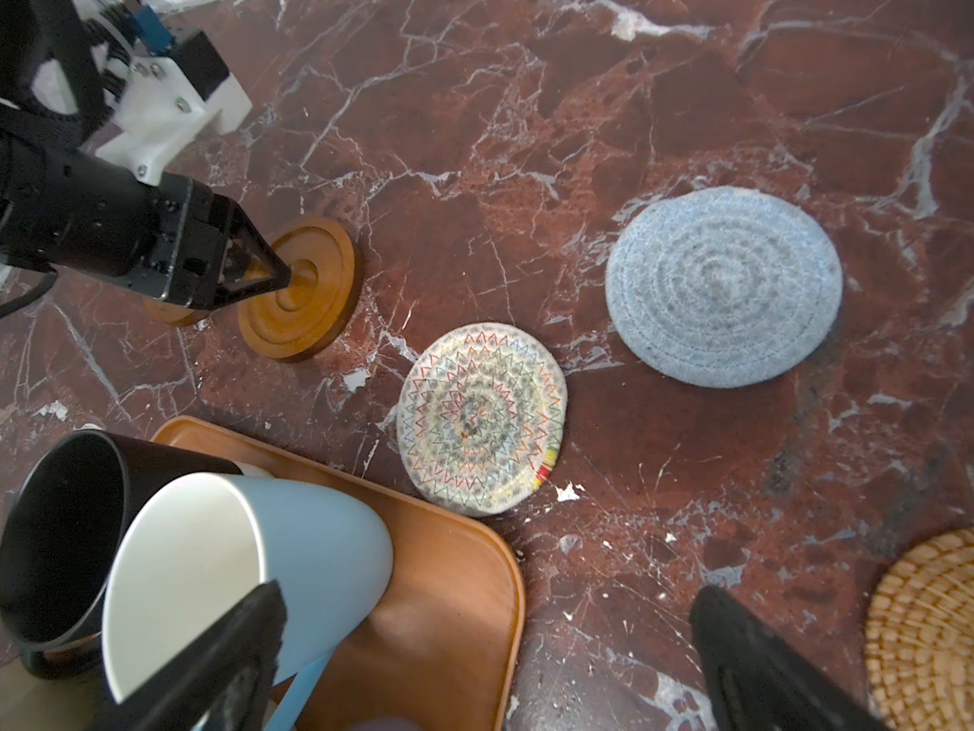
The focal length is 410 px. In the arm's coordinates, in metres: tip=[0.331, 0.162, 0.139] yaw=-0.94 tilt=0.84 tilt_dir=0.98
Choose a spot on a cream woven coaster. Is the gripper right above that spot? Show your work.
Cream woven coaster: pixel (483, 418)
Going straight down, the gripper lands at: (568, 551)
Gap right in the image ≈ -0.043 m
Gap up in the image ≈ 0.066 m
Image right, in the arm's axes = (cos(yaw), sin(yaw)) = (cos(-0.94), sin(-0.94)) = (0.590, -0.808)
Image up, in the arm's axes = (-sin(yaw), cos(yaw)) = (0.808, 0.590)
Move = gap right × image right + gap up × image up = -0.043 × (0.590, -0.808) + 0.066 × (0.808, 0.590) = (0.028, 0.074) m
New position = tip + move = (0.331, 0.162) + (0.028, 0.074) = (0.359, 0.236) m
Length of the move = √(0.028² + 0.074²) = 0.079 m
Lined up (within 0.02 m)? 0.079 ≥ 0.02, so no
